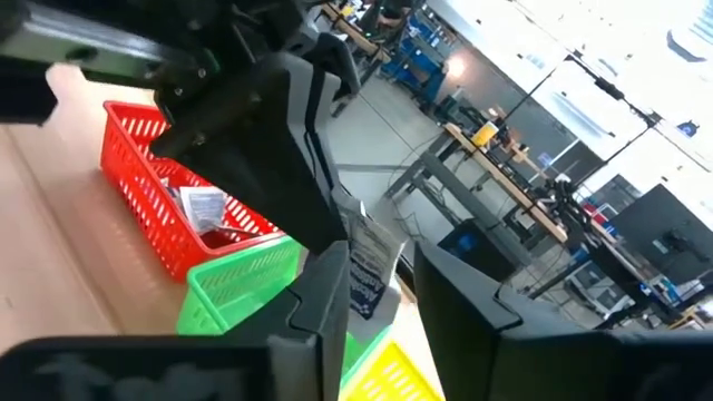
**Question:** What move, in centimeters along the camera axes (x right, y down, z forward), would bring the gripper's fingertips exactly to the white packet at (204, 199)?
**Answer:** -14.9, -1.6, 22.2

